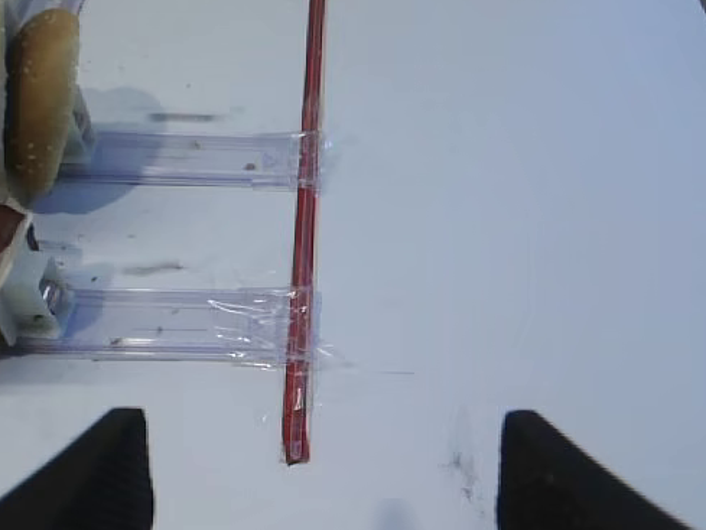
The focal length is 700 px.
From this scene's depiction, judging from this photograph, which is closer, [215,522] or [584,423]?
[215,522]

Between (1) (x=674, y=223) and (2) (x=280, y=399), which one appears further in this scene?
(1) (x=674, y=223)

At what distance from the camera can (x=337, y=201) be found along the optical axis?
0.381 m

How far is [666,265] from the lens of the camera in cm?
36.3

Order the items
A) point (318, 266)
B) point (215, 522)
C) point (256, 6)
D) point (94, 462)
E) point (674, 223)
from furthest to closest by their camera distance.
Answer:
point (256, 6), point (674, 223), point (318, 266), point (215, 522), point (94, 462)

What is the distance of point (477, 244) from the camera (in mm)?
366

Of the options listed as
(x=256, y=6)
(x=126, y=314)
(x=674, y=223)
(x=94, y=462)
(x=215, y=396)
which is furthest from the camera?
(x=256, y=6)

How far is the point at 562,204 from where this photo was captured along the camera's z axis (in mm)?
385

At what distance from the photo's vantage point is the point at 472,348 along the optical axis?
32.9cm

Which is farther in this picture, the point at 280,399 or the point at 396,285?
the point at 396,285

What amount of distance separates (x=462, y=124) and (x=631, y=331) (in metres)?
0.155

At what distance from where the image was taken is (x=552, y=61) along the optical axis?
460 millimetres

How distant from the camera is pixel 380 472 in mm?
292

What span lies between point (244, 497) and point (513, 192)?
8.45 inches

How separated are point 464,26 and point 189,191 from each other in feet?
0.738

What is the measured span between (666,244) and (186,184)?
0.254m

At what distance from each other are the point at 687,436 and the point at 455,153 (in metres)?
0.188

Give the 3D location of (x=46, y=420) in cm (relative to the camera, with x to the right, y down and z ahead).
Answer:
(-13.1, 6.7, 29.9)

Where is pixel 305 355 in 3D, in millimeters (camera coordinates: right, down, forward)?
(-22, 42, 323)

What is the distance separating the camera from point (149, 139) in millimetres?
403

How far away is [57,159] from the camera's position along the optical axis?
1.072 ft

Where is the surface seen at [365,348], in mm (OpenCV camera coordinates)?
(6, 39, 327)

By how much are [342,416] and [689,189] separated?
234 mm
